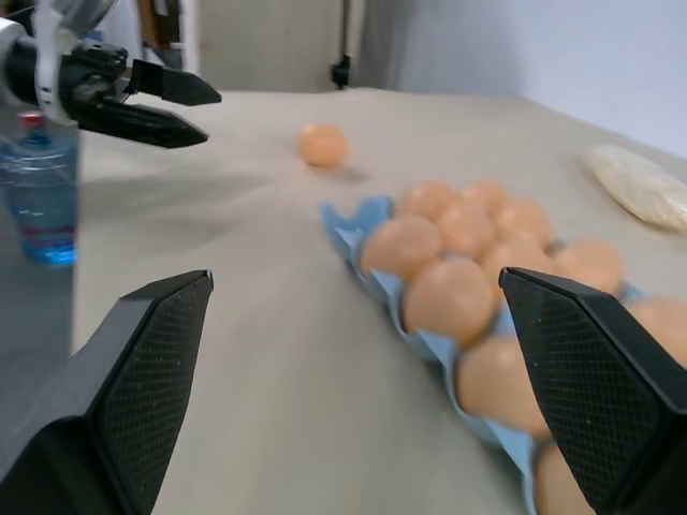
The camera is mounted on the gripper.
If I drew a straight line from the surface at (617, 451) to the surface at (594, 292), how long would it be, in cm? That's roughly 2.7 cm.
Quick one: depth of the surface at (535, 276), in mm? About 91 mm.
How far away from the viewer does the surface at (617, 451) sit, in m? Depth: 0.063 m.
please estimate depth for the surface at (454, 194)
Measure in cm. Looks like 28.4 cm.
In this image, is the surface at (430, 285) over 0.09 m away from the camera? yes
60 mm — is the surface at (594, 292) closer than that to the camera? no
